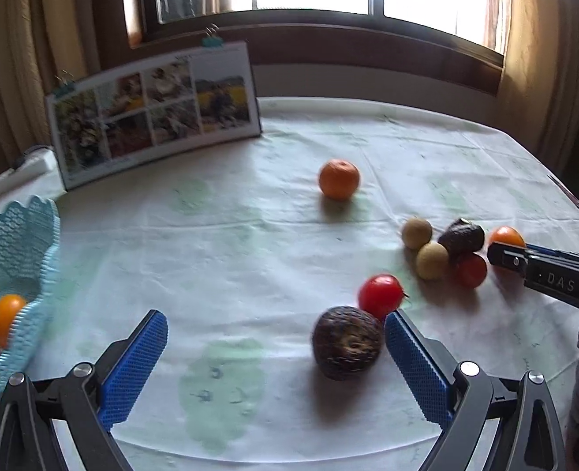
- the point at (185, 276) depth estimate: 0.183 m
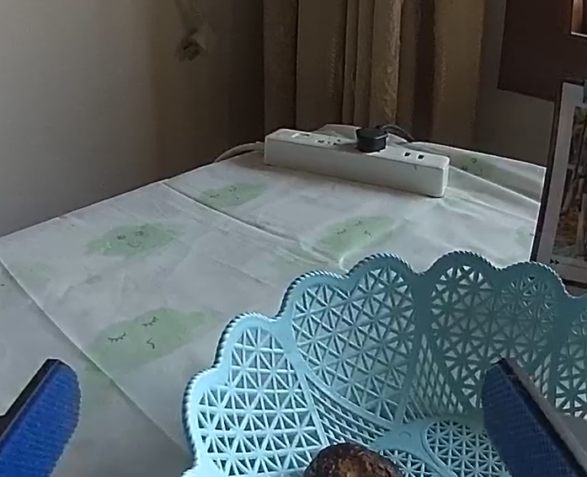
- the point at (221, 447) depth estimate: 0.163 m
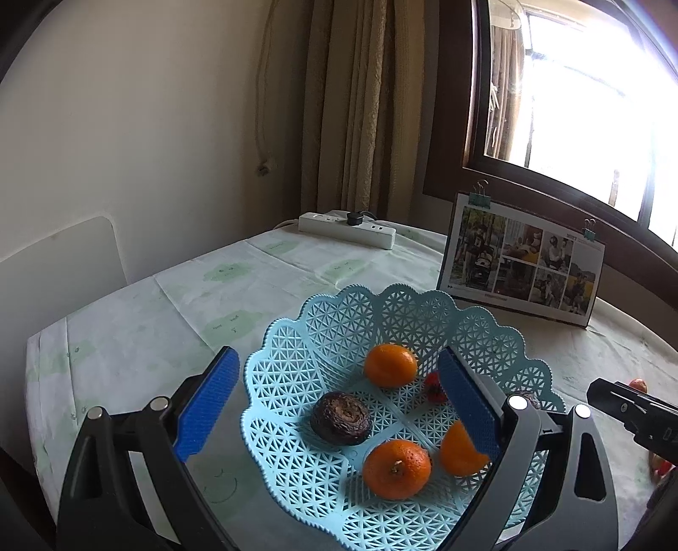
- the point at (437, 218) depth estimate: 0.793 m
